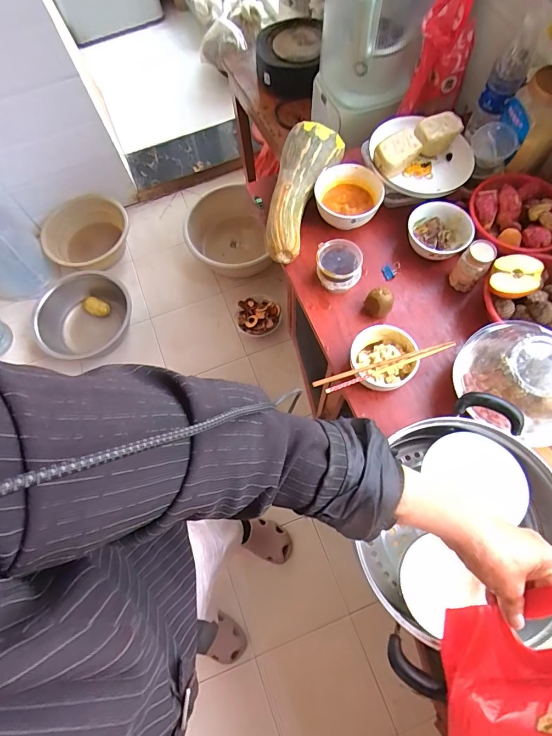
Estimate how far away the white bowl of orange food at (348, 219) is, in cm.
76.1
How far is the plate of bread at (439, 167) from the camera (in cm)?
75.5
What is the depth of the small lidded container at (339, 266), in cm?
71.5
